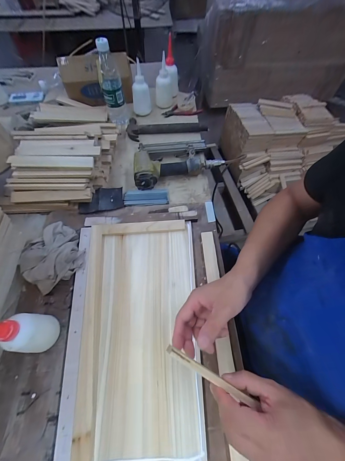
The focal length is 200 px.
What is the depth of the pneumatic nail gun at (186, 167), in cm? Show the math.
Edges: (134, 153), (225, 163)
Physical size ~ 27.2 cm
Apparent size = sqrt((225 - 134)**2 + (163 - 153)**2) = 92 px
Depth = focal length * physical size / apparent size = 200 * 27.2 / 92 = 59.1 cm
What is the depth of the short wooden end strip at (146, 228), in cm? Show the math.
Edges: (100, 230), (185, 224)
Physical size ~ 20.9 cm
Apparent size = sqrt((185 - 100)**2 + (230 - 224)**2) = 85 px
Depth = focal length * physical size / apparent size = 200 * 20.9 / 85 = 49.2 cm
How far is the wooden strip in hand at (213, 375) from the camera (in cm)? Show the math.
Edges: (166, 348), (261, 409)
Physical size ~ 14.7 cm
Apparent size = sqrt((261 - 166)**2 + (409 - 348)**2) = 113 px
Depth = focal length * physical size / apparent size = 200 * 14.7 / 113 = 26.0 cm
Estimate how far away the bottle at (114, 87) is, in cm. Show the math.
Edges: (98, 37), (122, 126)
Physical size ~ 29.0 cm
Apparent size = sqrt((122 - 98)**2 + (126 - 37)**2) = 92 px
Depth = focal length * physical size / apparent size = 200 * 29.0 / 92 = 63.0 cm
